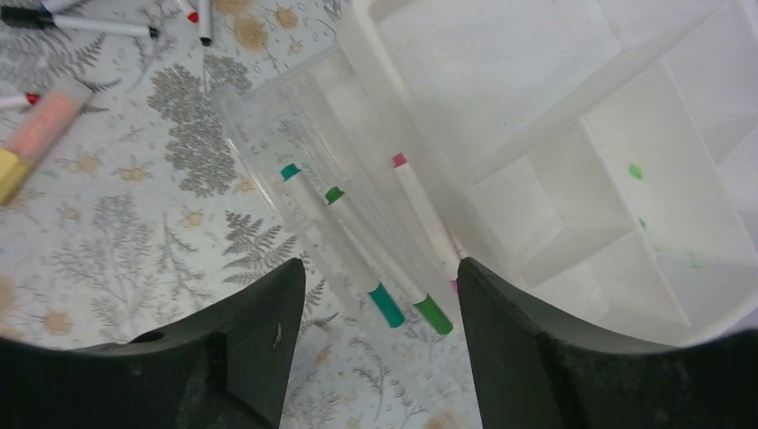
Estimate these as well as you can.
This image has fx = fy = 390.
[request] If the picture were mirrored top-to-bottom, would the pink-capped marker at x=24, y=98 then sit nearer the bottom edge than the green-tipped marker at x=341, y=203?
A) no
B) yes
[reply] B
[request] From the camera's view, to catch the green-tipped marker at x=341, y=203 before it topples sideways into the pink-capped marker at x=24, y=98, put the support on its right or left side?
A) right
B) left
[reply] B
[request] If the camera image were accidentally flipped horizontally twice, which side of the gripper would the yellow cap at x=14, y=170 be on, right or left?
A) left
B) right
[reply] A
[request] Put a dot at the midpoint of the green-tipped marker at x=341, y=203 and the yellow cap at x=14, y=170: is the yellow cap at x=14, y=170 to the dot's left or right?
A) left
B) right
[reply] A
